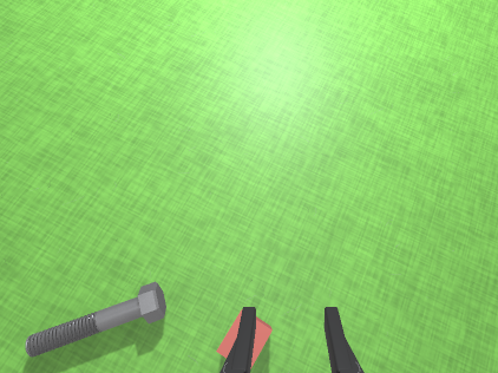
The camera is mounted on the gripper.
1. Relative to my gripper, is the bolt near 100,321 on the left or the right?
Left
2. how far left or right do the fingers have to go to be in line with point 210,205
Left: 70mm
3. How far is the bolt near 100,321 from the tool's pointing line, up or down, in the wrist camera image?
Down: 67mm
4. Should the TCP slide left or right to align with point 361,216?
Right
